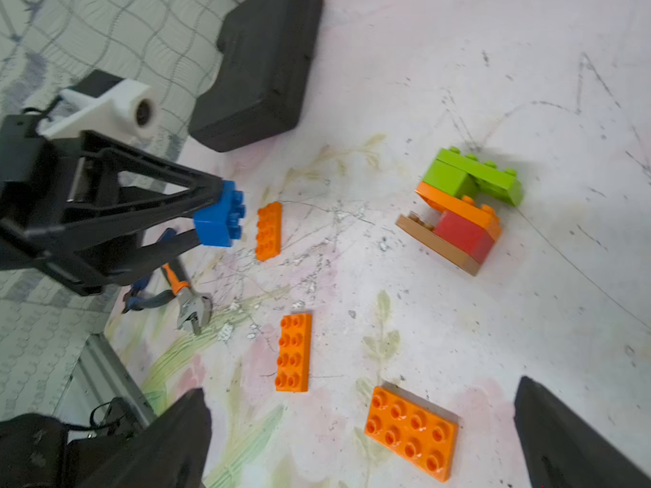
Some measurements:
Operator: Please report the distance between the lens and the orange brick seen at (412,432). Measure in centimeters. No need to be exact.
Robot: around 22 centimeters
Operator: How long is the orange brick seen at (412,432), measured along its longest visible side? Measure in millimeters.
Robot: around 64 millimeters
